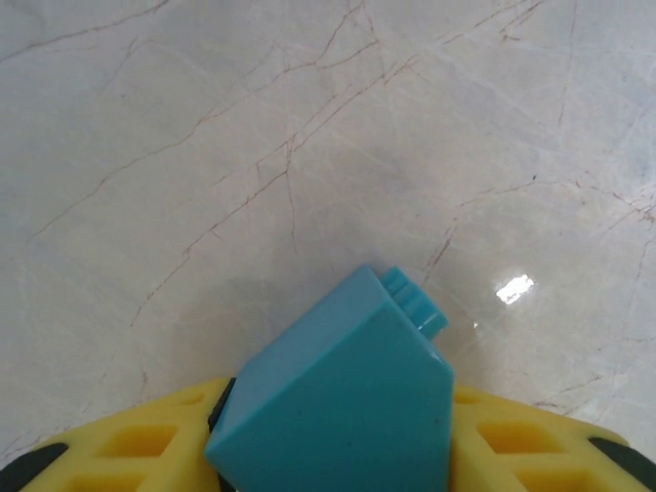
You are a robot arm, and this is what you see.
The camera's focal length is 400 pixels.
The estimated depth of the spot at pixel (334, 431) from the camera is 0.064 meters.
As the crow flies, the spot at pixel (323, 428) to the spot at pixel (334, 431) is 0.002 meters.
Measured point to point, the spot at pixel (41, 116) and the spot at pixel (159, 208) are 0.031 meters apart.
